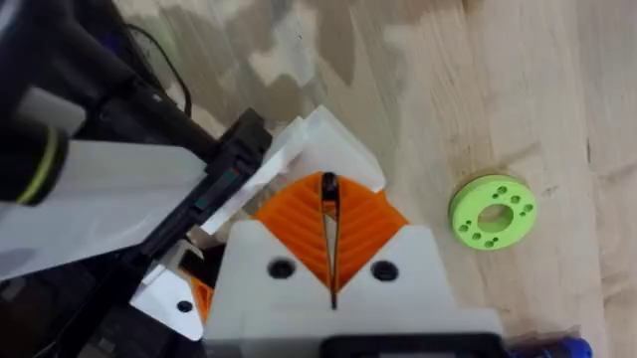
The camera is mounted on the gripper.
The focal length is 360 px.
Q1. Who's closer to the camera, the spot at pixel column 80, row 301 or the spot at pixel column 602, row 126?
A1. spot at pixel column 602, row 126

Q2. Roughly how much farther back than the spot at pixel column 315, row 259 is the spot at pixel column 290, row 91 (metres)? Digits only.
A2. 0.21

Q3. distance from the spot at pixel column 475, row 268 to the spot at pixel column 290, row 91 (metres)? Digits only.
A3. 0.31

Q4. Say whether the spot at pixel column 475, row 268 sits closer to the lens than the spot at pixel column 408, row 117 does.
A4. Nope

